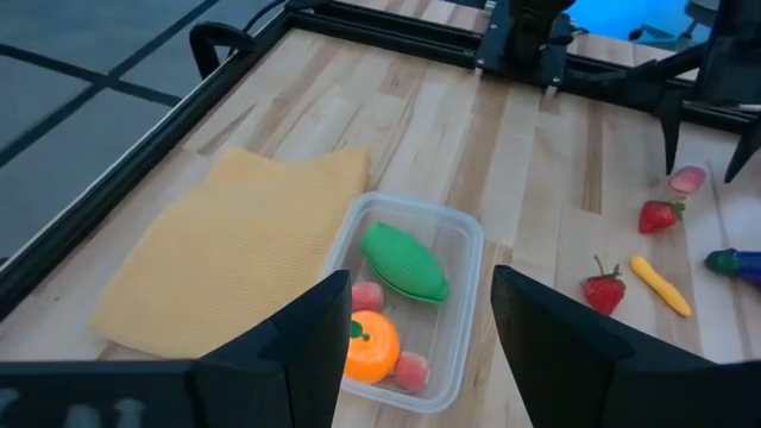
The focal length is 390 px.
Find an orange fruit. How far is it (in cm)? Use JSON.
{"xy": [373, 340], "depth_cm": 28.3}
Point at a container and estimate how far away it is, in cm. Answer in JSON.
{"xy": [432, 326], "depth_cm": 34.1}
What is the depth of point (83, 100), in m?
1.780
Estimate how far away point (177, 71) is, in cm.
194.5
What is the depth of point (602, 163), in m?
0.474
